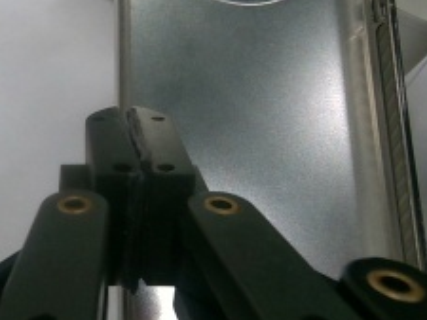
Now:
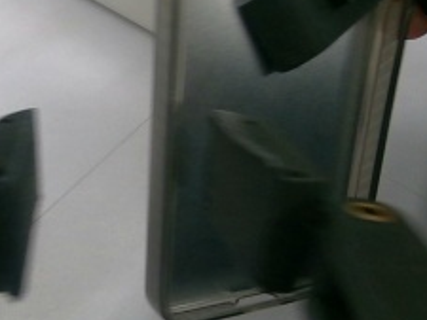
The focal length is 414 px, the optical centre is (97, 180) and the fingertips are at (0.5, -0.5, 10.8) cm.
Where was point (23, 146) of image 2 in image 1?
[131, 121]
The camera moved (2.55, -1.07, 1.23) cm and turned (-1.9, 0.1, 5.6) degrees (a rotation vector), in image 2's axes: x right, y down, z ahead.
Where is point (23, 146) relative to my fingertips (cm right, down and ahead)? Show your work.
In image 1: (131, 121)
Lens distortion: small
Without the rotation = (131, 121) rotated by (1.9, -0.1, -5.6) degrees = (124, 104)
Parallax in x = 124 - 23 = 101 px
Pixels from centre = 124 - 97 = 27 px
Depth = (focal length * move right - pixels from centre * move ahead) / parallax = (414 * 2.55 - 27 * 1.23) / 101 = (1055.7 - 33.21) / 101 = 1022.49 / 101 = 10.1 cm
Right of the camera = (x - centre x) * depth / focal length = (23 - 97) * 10.1 / 414 = -1.8 cm
Down from the camera = (y - centre y) * depth / focal length = (146 - 180) * 10.1 / 414 = -0.8 cm
From the fingertips = (right, down, depth) - fingertips = (-1.8, -0.8, 10.1) - (0.5, -0.5, 10.8) = (-2.3, -0.3, -0.7) cm
Would closing now pinch that exact spot? maybe
